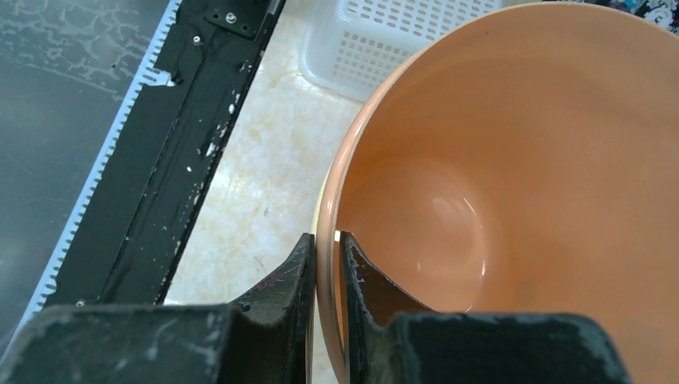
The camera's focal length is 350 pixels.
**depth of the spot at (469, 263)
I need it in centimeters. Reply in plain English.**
It's about 25.6 cm away.

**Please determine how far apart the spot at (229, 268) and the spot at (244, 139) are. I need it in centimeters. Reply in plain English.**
I get 16.6 cm.

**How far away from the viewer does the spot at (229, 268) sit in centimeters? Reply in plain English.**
Roughly 43.2 cm.

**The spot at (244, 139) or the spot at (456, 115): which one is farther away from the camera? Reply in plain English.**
The spot at (244, 139).

